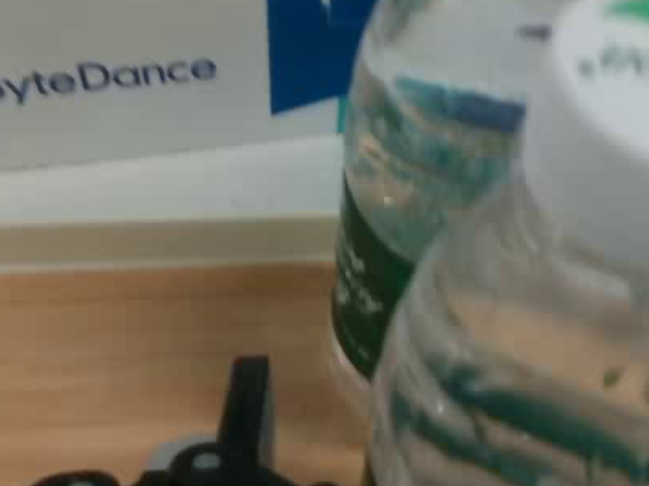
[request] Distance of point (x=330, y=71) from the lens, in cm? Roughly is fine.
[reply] Approximately 33 centimeters.
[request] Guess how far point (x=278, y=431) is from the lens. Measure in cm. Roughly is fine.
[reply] About 29 centimeters.
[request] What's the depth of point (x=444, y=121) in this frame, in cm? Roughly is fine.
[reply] I'd estimate 18 centimeters.
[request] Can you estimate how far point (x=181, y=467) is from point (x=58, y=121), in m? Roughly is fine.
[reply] I get 0.21 meters.
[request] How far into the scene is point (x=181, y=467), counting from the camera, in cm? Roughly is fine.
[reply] 13 centimeters, roughly.
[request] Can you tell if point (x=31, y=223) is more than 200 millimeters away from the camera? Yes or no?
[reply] yes
